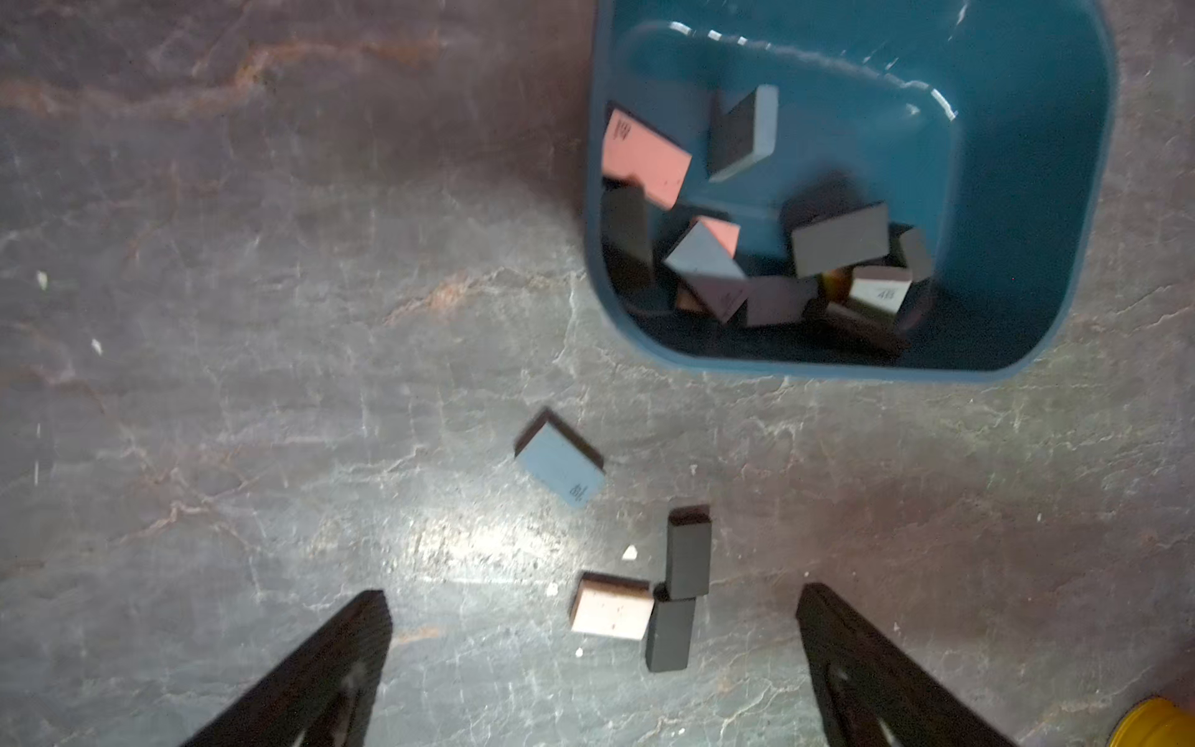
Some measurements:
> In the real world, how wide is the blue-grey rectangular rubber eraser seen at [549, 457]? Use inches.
1.0 inches
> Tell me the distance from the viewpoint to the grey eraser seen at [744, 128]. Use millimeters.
184 millimeters
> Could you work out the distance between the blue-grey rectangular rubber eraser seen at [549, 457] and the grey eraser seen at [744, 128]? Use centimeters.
17.0 centimeters
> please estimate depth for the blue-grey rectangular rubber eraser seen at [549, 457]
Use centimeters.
21.7 centimeters
